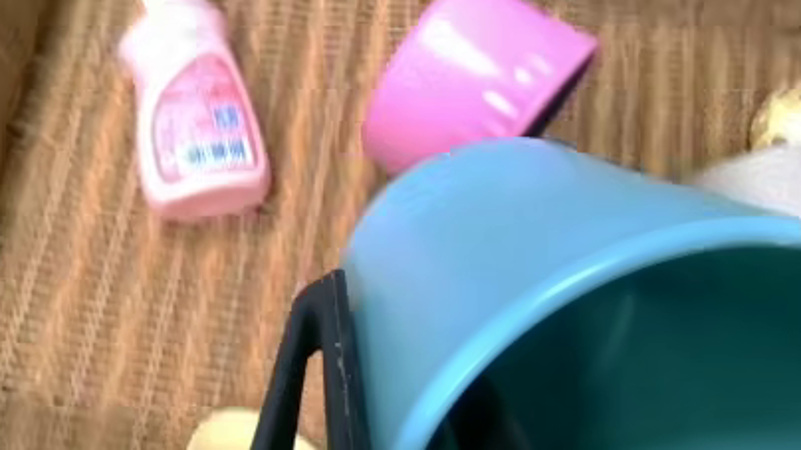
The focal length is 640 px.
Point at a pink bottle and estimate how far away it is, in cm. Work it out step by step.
Pixel: (193, 100)
Edge pixels: (136, 101), (243, 80)
Span in the image = √((243 - 136)² + (101 - 80)²) = 109 px
Actual span ≈ 4.7 cm
Distance from the camera = focal length · actual span / span in the image = 640 · 4.7 / 109 = 27.6 cm
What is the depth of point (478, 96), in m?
0.219
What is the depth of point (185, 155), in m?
0.263
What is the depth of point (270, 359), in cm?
28.0
